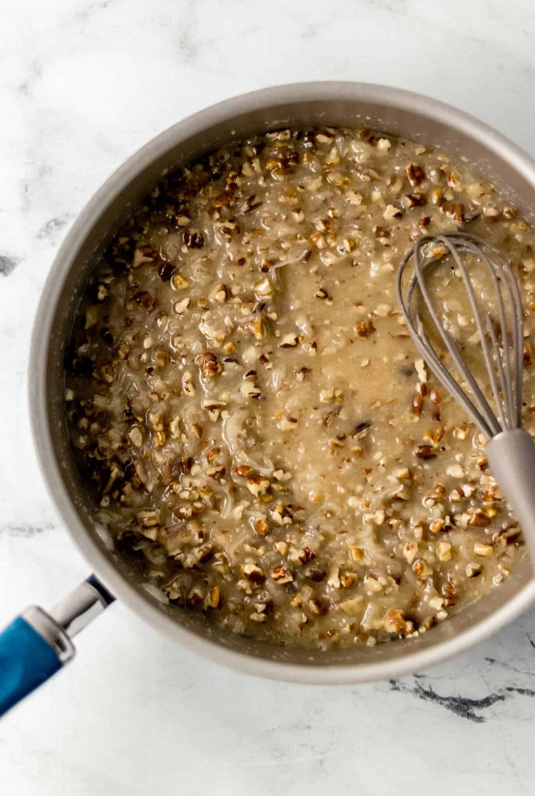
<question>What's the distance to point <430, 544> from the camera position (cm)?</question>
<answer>52.2 cm</answer>
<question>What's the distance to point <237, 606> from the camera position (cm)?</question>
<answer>52.5 cm</answer>
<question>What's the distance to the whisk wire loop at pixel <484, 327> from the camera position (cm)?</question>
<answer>52.5 cm</answer>
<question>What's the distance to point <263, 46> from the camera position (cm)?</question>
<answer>56.3 cm</answer>
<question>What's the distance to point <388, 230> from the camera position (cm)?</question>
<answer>52.6 cm</answer>
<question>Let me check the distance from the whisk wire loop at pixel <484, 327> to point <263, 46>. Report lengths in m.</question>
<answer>0.167 m</answer>
